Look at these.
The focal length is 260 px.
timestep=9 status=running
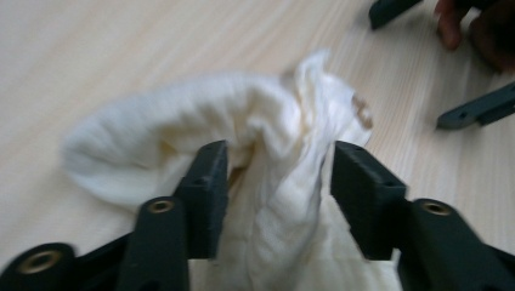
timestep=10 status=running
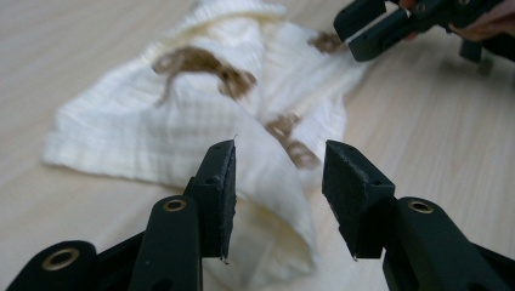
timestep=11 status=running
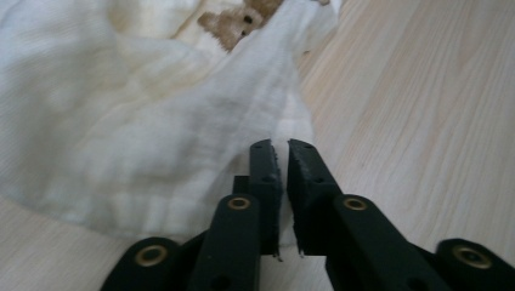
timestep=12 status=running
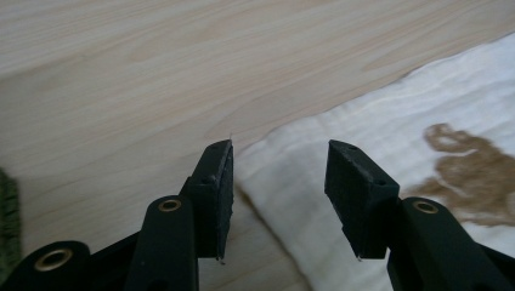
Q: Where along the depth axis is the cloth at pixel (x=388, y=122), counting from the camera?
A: 14.0 centimetres
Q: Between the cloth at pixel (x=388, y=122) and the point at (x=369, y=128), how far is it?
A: 1.1 centimetres
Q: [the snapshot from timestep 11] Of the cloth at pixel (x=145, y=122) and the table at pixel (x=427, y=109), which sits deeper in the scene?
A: the table
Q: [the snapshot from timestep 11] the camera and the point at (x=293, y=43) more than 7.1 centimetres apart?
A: yes
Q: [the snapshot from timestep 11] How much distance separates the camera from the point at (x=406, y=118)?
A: 13.7 centimetres
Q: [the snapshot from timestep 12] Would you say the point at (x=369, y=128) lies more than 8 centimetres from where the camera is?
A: yes
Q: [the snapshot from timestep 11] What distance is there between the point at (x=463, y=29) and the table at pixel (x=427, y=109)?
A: 7.4 centimetres
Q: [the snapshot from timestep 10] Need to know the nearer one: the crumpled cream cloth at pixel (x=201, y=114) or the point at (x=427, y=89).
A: the crumpled cream cloth at pixel (x=201, y=114)
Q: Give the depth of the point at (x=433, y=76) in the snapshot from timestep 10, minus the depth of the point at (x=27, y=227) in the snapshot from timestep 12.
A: 14.5 centimetres
